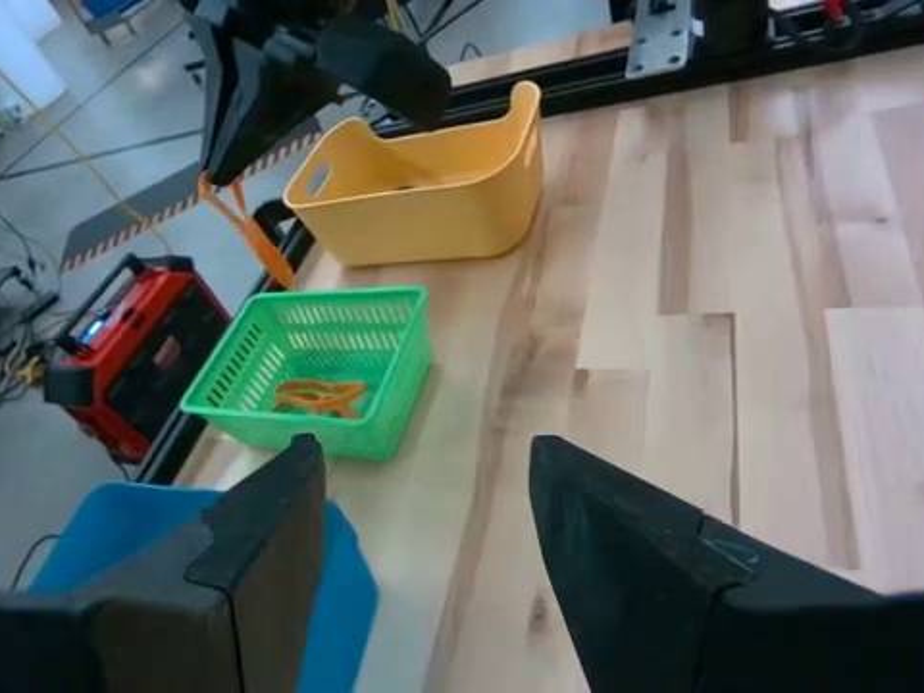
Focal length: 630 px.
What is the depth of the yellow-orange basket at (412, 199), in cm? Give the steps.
Physical size ≈ 19.6 cm
Edge pixels: (298, 214), (542, 161)
Size in pixels = √((542 − 298)² + (214 − 161)²) = 250 px
Depth = focal length × physical size ÷ size in pixels = 630 × 19.6 ÷ 250 = 49.4 cm
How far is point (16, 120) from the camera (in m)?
5.438
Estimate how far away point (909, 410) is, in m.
0.292
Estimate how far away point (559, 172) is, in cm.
53.4
